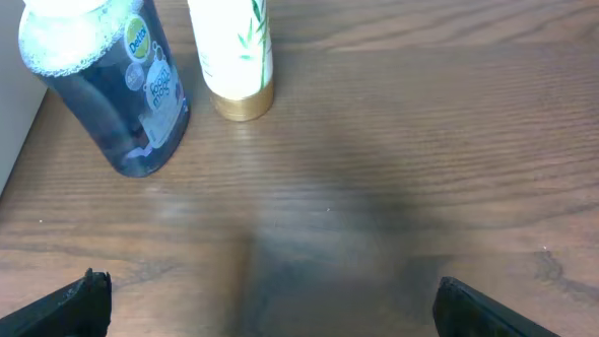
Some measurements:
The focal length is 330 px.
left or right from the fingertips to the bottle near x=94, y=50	left
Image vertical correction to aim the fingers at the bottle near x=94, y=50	up
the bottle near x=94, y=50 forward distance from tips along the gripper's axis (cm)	9.0
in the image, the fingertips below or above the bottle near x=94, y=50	below
